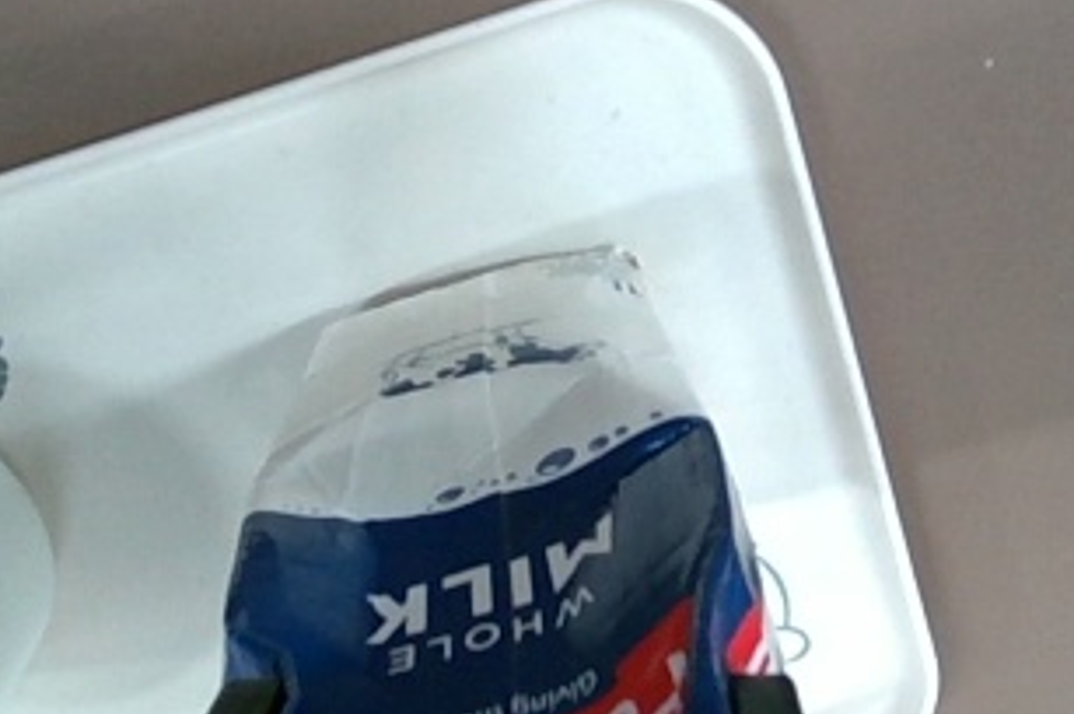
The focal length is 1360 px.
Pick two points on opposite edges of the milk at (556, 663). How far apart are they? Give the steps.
True span ≈ 6.1 cm
Edges: (225, 663), (767, 663)
Span in pixels = 767 - 225 = 542 px
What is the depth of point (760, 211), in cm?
30.3
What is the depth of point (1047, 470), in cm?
33.5
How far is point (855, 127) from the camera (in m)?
0.303
